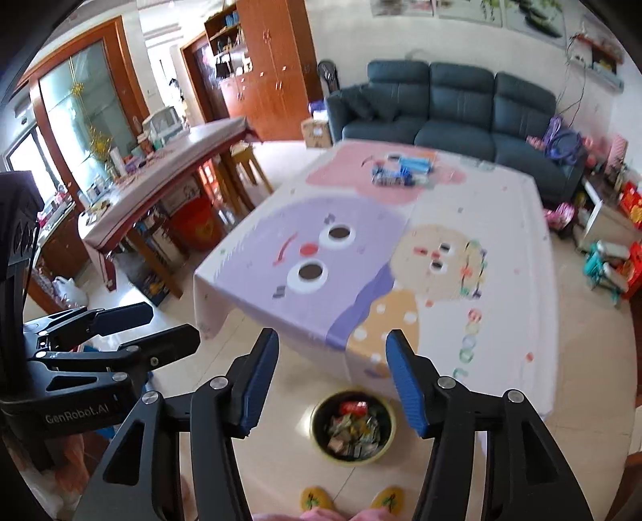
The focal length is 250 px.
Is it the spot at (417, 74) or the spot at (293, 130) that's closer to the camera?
the spot at (417, 74)
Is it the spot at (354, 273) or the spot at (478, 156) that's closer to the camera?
the spot at (354, 273)
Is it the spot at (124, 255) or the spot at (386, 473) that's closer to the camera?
the spot at (386, 473)
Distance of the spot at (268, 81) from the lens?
roughly 2.35 meters
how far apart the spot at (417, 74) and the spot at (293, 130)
roughly 1.72 meters
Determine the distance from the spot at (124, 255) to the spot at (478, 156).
roughly 2.74 meters
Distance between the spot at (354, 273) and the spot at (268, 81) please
roughly 3.18 meters
